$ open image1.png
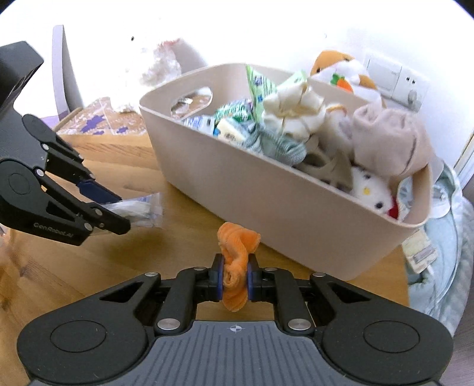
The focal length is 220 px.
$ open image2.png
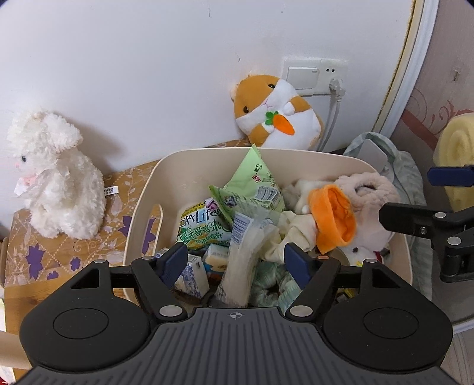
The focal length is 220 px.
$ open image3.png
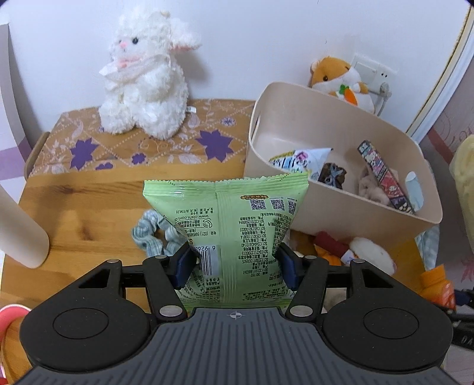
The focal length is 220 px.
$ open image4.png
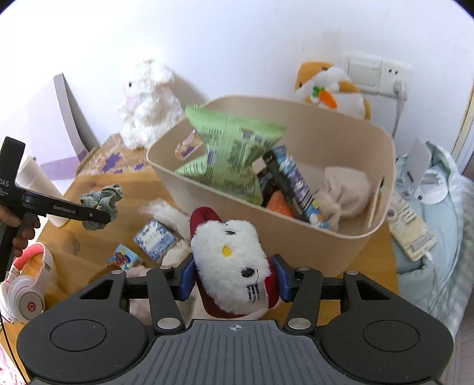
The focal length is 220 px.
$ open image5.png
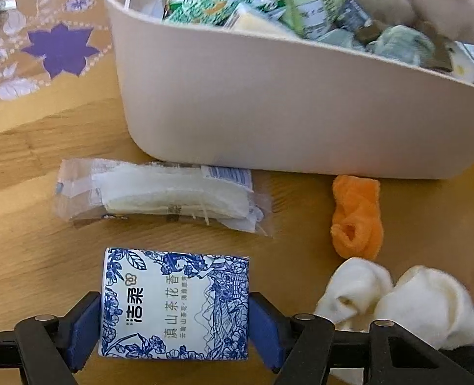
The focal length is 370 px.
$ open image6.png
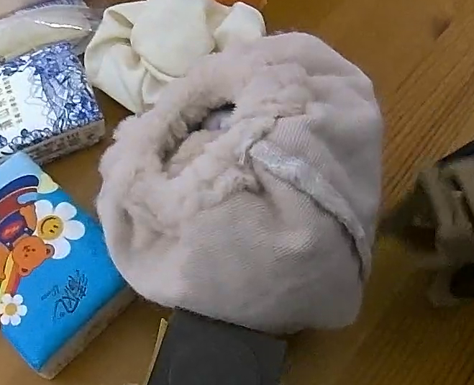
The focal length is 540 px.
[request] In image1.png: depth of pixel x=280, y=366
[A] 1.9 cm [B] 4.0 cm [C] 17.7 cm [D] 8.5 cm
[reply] [B]
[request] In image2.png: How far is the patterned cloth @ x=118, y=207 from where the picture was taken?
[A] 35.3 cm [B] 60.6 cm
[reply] [A]
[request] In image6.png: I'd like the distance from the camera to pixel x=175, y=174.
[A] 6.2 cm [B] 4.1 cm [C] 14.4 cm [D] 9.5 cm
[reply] [C]
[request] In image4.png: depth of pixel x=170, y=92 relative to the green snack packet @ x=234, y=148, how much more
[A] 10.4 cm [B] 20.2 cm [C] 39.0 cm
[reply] [B]
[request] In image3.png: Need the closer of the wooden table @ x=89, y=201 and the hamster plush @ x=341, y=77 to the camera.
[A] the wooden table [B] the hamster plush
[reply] [A]
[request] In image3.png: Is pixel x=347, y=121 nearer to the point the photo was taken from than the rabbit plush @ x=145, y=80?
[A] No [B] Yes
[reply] [A]
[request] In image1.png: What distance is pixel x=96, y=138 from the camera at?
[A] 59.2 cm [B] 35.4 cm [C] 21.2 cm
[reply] [B]
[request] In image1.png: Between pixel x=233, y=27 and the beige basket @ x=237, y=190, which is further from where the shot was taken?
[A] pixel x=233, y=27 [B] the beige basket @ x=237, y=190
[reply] [A]
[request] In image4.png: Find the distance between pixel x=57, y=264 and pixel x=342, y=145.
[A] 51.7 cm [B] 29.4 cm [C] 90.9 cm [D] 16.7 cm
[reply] [A]
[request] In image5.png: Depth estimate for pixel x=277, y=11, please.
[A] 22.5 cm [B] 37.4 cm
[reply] [A]
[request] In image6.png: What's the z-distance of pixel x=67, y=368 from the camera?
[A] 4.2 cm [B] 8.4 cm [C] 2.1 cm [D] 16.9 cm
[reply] [D]
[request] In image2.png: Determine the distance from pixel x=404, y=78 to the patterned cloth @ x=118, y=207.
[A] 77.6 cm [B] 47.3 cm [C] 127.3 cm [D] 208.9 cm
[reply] [A]
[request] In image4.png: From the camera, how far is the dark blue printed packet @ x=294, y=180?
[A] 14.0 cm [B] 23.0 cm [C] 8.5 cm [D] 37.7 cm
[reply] [B]
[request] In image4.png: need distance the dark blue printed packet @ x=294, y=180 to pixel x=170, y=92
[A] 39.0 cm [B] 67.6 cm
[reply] [A]
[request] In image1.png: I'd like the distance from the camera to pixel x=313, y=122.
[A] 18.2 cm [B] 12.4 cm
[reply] [A]
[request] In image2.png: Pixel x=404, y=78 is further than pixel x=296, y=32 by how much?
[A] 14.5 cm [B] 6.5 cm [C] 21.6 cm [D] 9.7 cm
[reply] [D]
